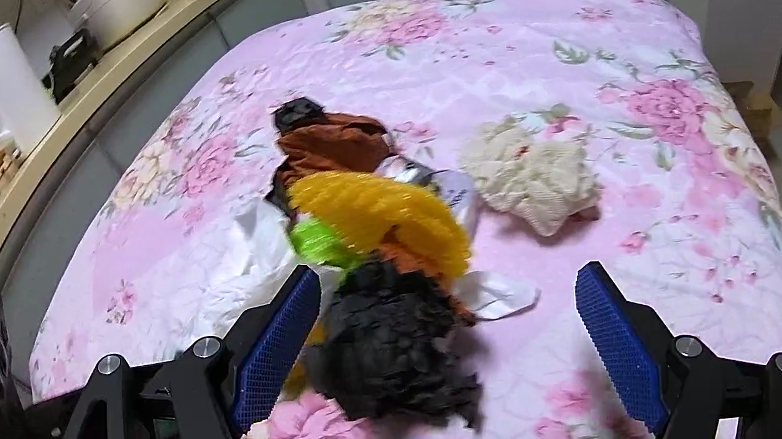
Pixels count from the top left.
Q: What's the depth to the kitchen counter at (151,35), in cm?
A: ~53.7 centimeters
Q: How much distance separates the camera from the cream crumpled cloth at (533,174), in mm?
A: ~189 millimeters
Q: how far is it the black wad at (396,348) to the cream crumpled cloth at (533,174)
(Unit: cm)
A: ~10.7 centimeters
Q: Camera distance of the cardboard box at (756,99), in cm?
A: ~84.8 centimeters
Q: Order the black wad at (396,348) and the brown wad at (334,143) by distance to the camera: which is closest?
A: the black wad
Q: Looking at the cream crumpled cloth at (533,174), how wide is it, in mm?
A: ~43 millimeters
